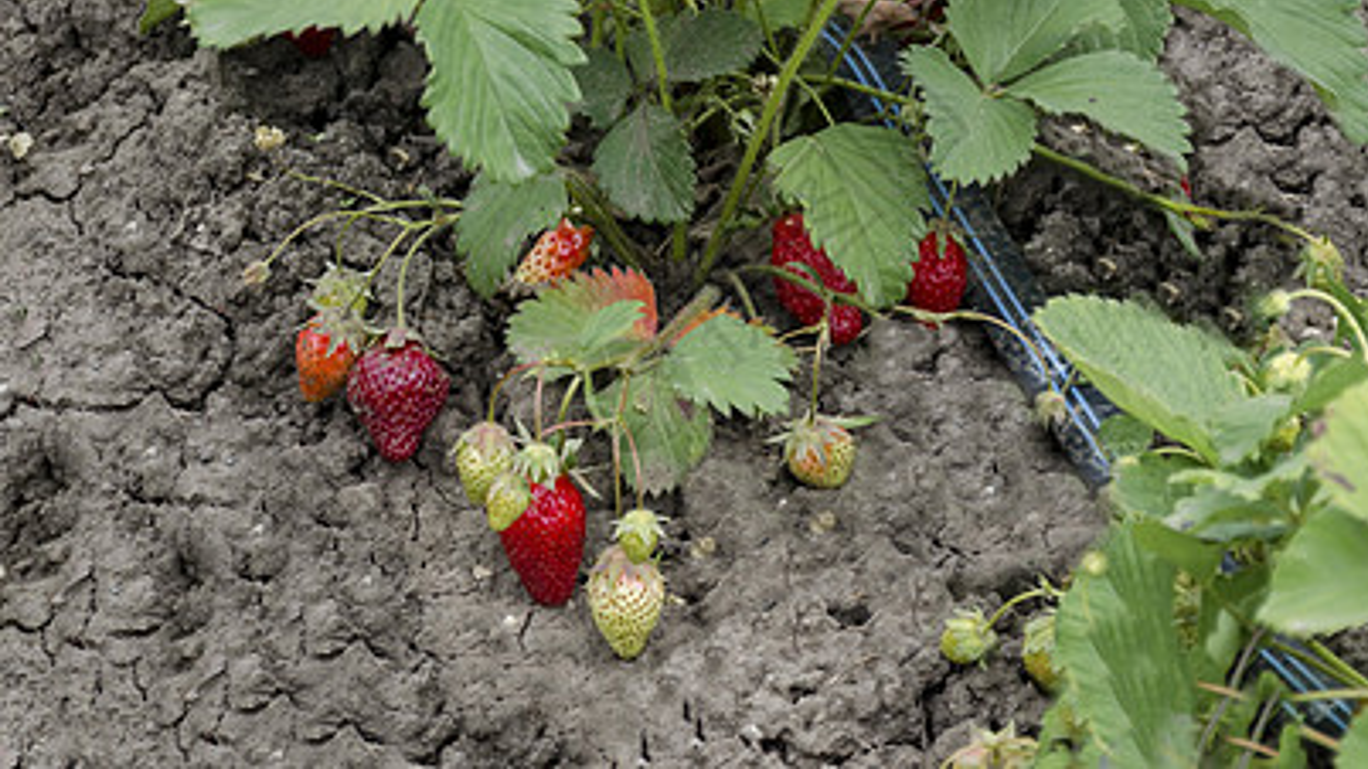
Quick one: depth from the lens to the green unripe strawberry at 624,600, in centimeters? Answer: About 71.9 cm.
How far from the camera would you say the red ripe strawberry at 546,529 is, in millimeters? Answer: About 725 mm.
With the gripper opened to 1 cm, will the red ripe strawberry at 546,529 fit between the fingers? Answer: No.
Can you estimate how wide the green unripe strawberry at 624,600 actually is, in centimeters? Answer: About 1.9 cm.
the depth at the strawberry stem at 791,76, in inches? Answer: About 29.0 in.
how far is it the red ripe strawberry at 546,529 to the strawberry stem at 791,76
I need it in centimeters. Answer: About 13.7 cm.
